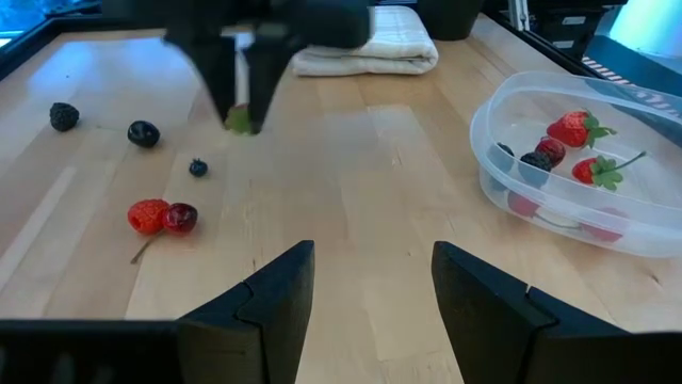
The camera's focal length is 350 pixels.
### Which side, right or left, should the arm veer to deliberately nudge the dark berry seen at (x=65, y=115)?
left

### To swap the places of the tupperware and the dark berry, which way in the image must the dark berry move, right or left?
right

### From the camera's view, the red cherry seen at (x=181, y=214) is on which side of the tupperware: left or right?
left

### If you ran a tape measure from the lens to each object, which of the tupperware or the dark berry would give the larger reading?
the dark berry

